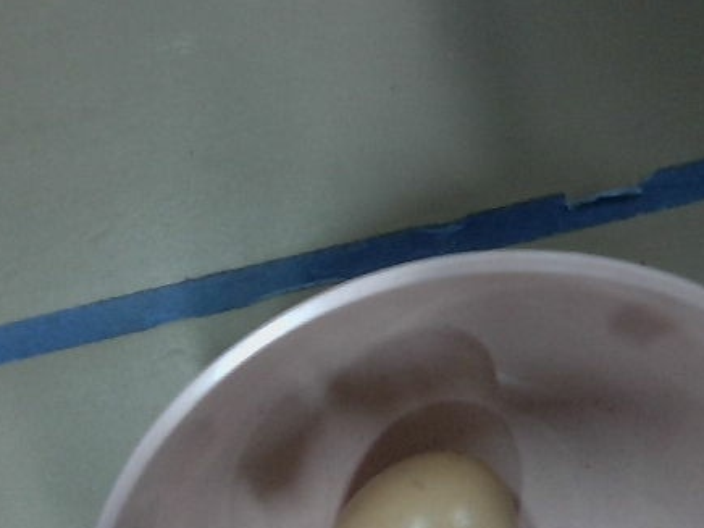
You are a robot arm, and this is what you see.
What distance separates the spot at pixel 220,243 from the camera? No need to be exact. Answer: Roughly 0.19 meters.
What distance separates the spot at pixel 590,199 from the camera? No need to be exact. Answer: Roughly 0.18 meters.
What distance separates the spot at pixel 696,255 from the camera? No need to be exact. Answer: Roughly 0.18 meters.
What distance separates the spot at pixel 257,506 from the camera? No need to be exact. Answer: Roughly 0.18 meters.
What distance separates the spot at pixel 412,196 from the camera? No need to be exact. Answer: Roughly 0.19 meters.
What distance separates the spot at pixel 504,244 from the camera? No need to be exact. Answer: Roughly 0.19 meters.
